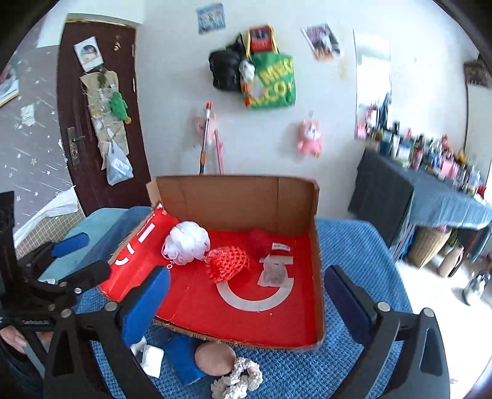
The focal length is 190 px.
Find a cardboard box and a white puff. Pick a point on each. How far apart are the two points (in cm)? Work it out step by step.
Cardboard box: at (234, 196), depth ≈ 38.9 cm
White puff: at (186, 242), depth ≈ 32.9 cm
Gap in the image plane ≈ 12.1 cm
Depth gap = 38.9 − 32.9 = 6.0 cm
Total distance = √(gap in the image plane² + depth gap²) = √(12.1² + 6.0²) = 13.5 cm
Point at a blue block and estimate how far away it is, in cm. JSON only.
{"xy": [181, 358], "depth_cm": 19.0}
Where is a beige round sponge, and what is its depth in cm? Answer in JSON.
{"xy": [215, 358], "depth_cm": 19.1}
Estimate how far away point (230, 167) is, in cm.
142.7
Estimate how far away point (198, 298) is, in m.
0.286
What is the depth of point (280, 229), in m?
0.405
